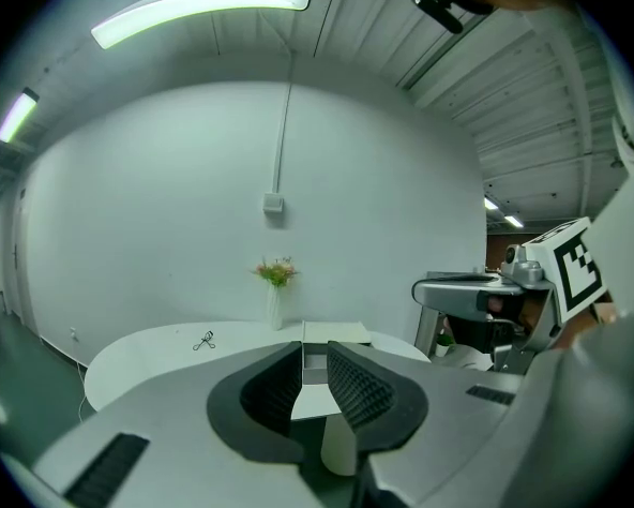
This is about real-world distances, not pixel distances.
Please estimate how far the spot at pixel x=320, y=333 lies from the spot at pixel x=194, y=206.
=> 82.0 cm.
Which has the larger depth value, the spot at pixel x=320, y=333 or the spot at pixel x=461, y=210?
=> The spot at pixel x=461, y=210.
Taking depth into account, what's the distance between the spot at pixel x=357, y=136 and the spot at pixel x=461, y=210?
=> 103.3 cm.
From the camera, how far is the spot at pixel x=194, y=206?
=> 66.9 cm.
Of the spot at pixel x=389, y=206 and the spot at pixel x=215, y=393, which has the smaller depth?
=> The spot at pixel x=215, y=393.
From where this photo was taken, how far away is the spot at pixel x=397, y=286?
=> 92.9 cm.
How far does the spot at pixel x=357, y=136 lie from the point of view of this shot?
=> 84.9 cm.
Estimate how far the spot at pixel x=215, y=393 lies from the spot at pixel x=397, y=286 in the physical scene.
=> 104.6 cm.
